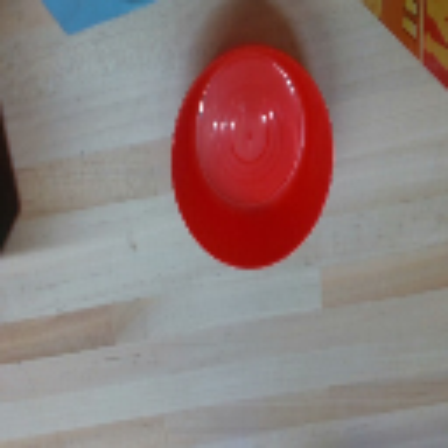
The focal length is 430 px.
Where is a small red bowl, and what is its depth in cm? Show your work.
Position in the image: (253, 141)
Opposite edges: (173, 157), (330, 157)
Size in pixels = 330 - 173 = 157 px
Actual size ≈ 11.9 cm
Distance from the camera = focal length · actual size / size in pixels = 430 · 11.9 / 157 = 32.6 cm
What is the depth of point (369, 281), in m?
0.40
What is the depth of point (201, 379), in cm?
44.0
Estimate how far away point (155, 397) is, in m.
0.45
